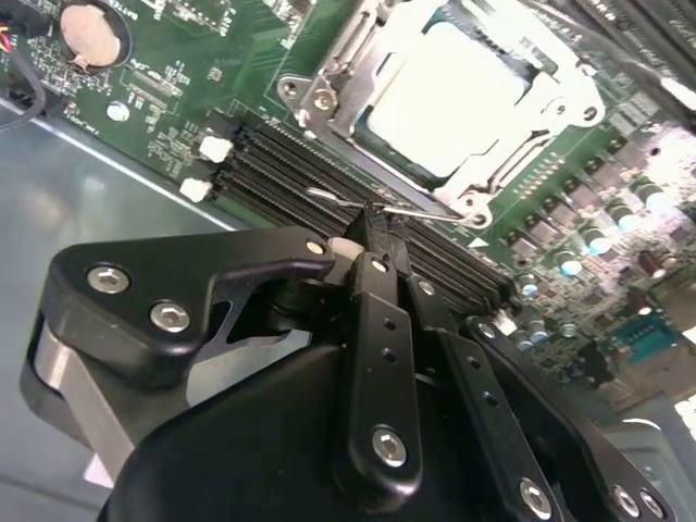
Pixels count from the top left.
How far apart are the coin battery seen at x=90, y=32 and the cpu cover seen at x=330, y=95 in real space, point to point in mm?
84 millimeters
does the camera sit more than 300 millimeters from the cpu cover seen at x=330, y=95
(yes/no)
No
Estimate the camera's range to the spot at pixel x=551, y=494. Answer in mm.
67 millimeters
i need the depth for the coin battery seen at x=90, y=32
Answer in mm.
146 millimeters
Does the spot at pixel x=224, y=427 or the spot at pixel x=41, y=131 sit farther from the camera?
The spot at pixel x=41, y=131
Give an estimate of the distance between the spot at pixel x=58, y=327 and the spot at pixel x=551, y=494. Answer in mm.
82 millimeters
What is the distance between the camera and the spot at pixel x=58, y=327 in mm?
67 millimeters
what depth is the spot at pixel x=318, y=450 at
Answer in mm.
64 millimeters
